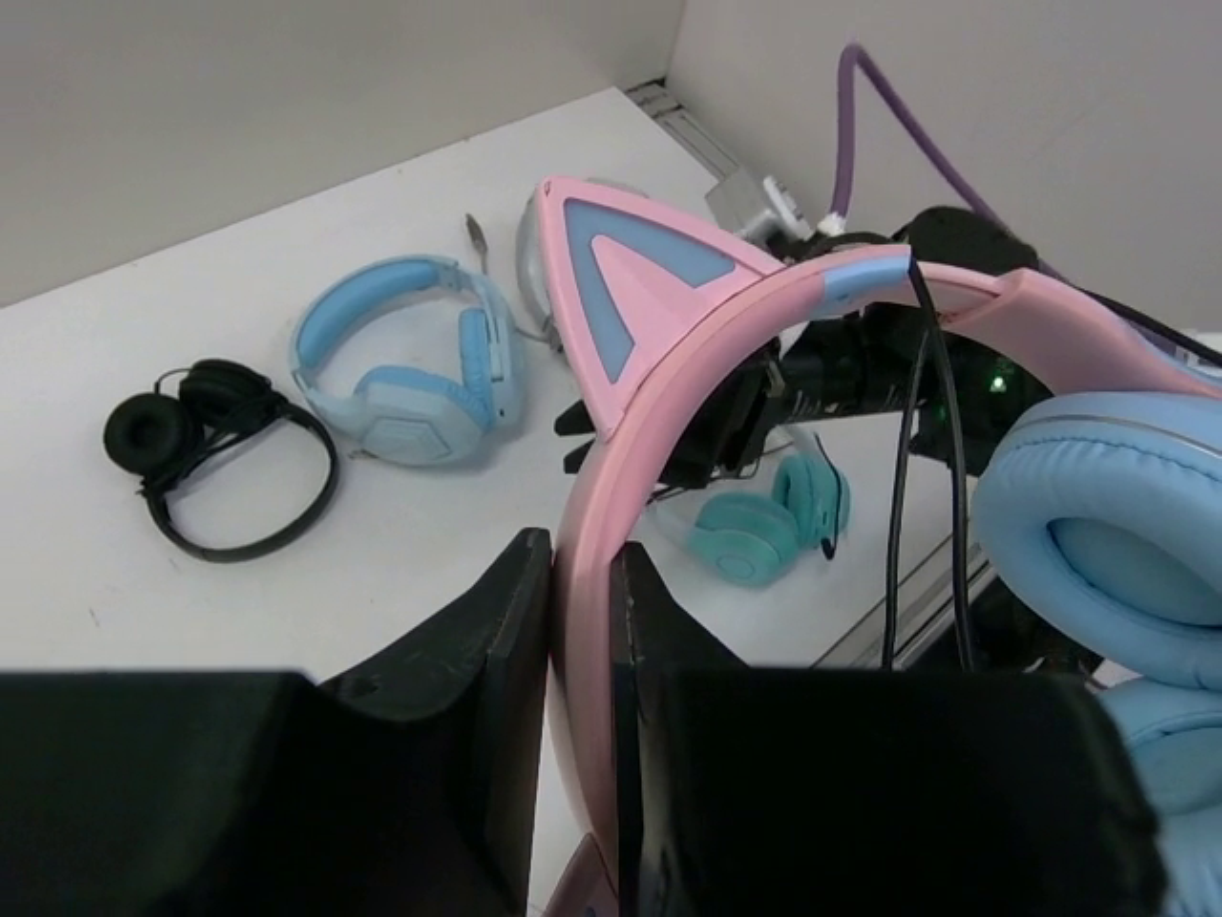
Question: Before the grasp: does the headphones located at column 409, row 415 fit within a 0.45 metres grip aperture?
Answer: Yes

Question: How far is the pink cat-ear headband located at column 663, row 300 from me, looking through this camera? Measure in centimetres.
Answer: 14.0 centimetres, roughly.

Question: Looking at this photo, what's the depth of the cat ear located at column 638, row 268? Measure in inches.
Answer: Roughly 5.5 inches.

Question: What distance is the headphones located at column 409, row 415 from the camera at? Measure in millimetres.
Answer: Estimated at 593 millimetres.

